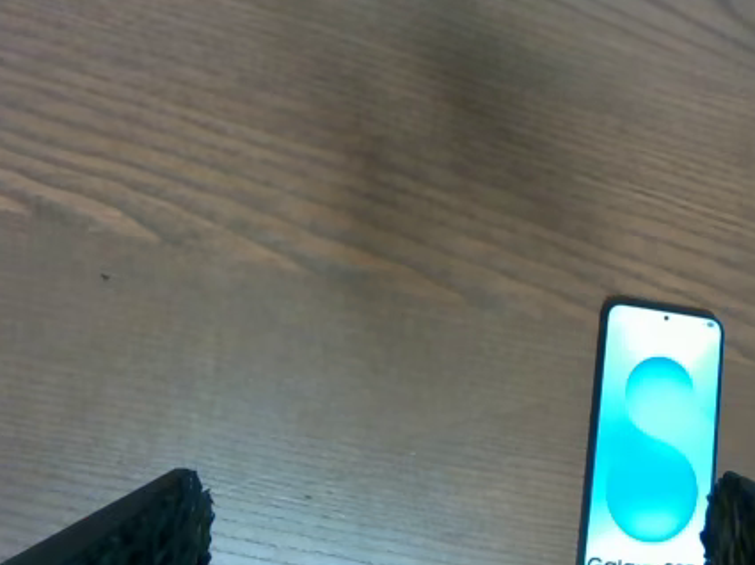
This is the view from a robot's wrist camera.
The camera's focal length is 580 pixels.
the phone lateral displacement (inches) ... 4.2 right
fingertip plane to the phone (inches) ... 7.4
